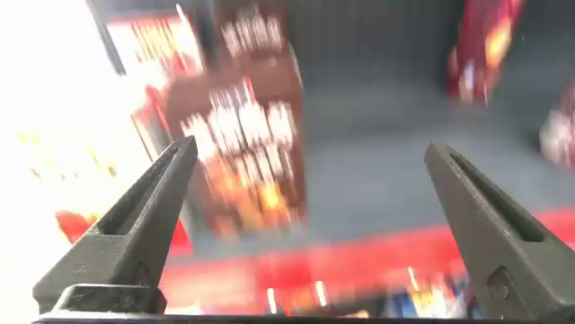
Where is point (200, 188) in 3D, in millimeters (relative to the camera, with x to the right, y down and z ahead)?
(-69, 18, 227)

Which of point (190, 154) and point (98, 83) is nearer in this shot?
point (190, 154)

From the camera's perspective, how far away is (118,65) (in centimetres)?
17.1

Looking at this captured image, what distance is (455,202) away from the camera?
3.79 inches

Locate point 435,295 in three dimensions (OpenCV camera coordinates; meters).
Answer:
(0.233, 0.208, 0.469)

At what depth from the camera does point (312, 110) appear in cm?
43.7

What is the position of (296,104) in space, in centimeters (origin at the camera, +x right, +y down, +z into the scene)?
(0.5, -4.3, 20.8)

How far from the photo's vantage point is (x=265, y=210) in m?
0.251

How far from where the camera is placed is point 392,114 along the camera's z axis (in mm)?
417

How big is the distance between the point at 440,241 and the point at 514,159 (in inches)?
6.29

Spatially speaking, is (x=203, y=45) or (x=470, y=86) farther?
(x=470, y=86)

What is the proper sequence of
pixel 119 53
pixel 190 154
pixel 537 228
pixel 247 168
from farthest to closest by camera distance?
pixel 247 168
pixel 119 53
pixel 190 154
pixel 537 228

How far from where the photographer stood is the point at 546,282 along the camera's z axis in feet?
0.206

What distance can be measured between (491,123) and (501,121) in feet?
0.053

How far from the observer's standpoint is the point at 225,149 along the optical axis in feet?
0.706

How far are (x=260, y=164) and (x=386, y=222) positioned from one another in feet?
0.417

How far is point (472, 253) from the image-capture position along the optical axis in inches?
3.47

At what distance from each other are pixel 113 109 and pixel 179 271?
0.135 m

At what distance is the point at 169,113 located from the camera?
0.635 feet

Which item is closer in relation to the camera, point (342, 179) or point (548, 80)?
point (342, 179)

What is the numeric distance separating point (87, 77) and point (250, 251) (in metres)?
0.168

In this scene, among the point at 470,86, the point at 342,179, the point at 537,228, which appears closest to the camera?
the point at 537,228

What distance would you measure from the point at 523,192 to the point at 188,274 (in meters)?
0.321
